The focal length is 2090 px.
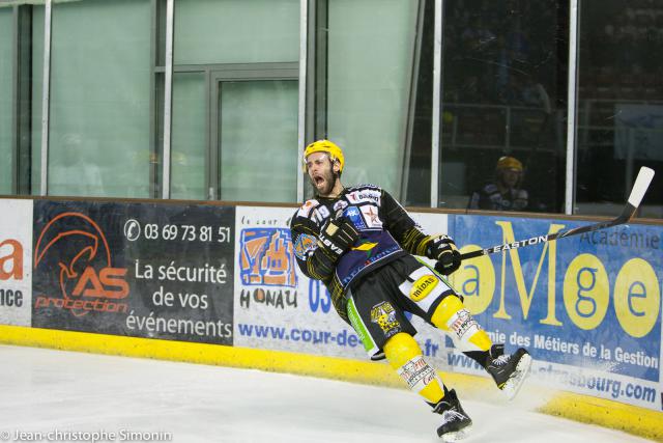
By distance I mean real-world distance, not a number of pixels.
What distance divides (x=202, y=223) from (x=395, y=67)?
1.62 meters

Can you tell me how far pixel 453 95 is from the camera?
13.0m

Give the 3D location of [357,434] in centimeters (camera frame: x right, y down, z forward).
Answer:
(12, 95, 941)

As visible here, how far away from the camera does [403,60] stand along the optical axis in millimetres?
13594

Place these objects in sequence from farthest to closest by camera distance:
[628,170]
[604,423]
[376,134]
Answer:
[376,134], [628,170], [604,423]

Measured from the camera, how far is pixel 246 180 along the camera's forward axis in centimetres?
1485

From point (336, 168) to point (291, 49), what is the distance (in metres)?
5.14

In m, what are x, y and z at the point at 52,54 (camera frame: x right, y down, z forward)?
(-2.15, -1.28, 16.09)

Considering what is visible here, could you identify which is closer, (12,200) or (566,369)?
(566,369)

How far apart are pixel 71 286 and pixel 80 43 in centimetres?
227

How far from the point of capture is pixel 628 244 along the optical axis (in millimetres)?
9961

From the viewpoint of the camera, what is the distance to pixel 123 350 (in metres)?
14.0

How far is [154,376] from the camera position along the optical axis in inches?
489

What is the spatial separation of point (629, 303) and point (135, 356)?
4.88 metres

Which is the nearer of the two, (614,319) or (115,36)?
(614,319)

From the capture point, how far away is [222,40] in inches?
588

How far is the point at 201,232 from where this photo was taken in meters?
13.7

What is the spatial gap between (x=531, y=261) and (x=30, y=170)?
6.32 meters

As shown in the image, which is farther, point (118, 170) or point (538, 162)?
point (118, 170)

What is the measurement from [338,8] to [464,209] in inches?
92.8

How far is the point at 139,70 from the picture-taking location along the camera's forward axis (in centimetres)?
1548

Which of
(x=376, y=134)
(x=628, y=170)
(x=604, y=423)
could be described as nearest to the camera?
(x=604, y=423)

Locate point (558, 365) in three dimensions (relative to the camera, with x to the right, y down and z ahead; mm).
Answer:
(1146, 726, 10555)
